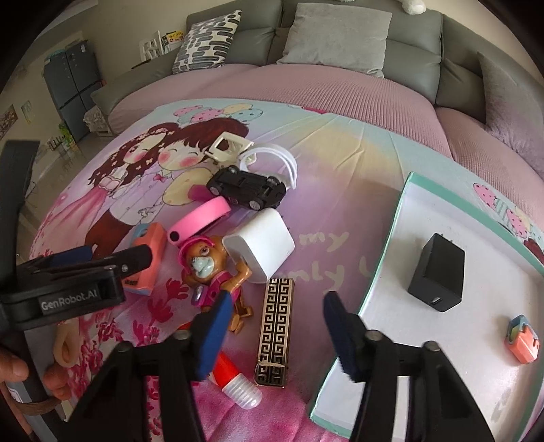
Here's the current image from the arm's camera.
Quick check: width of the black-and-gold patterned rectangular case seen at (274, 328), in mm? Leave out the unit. 21
